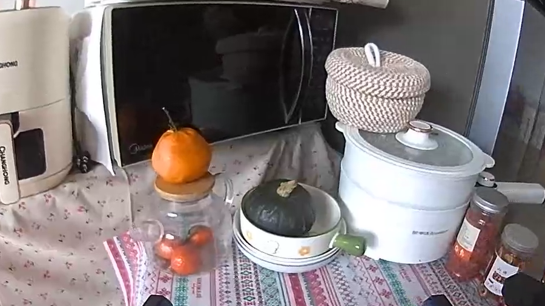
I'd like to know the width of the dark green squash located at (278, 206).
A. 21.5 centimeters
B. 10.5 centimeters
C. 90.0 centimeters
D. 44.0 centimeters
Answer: B
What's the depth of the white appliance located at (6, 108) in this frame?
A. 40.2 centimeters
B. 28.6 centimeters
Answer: A
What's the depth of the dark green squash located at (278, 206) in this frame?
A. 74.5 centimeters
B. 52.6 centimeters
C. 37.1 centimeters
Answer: B
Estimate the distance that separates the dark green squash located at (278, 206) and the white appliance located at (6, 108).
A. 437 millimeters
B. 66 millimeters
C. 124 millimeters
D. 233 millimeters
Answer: A
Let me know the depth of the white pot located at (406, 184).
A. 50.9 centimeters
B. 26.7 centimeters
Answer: A
